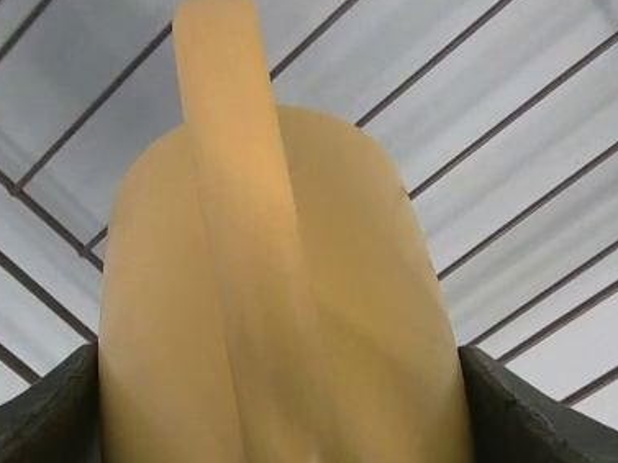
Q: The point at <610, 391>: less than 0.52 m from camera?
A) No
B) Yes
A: B)
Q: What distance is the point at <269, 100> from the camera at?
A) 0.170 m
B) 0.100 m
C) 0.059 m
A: B)
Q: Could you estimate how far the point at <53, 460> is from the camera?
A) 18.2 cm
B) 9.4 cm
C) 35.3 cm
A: B)
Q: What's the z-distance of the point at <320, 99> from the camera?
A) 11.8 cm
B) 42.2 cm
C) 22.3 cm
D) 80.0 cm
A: C)
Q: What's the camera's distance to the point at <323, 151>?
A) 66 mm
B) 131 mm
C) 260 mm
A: B)
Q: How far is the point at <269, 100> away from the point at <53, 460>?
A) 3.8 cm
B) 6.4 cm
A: B)
